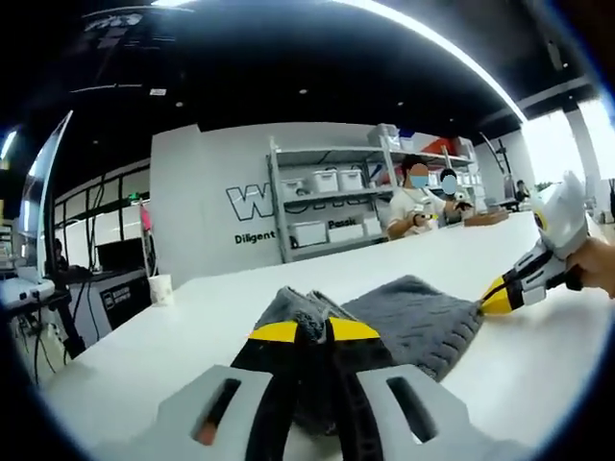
If I'm looking through this camera, how far away is point x=298, y=227? Use metres. 2.36 metres
Camera distance of point x=320, y=158? Use metres. 2.65 metres
How far back from the lens is point x=341, y=58? Use metres. 1.73 metres
Estimate how far point x=341, y=58 lies from point x=320, y=158 in the physical scene. Use metres. 1.41 metres
What's the depth to point x=206, y=151? Use metres. 2.44 metres
Give me the range from the camera to point x=331, y=166. Use metres. 2.95 metres
Point x=218, y=181 — depth? Use metres. 2.49 metres
Camera distance of point x=237, y=179? Use metres. 2.58 metres
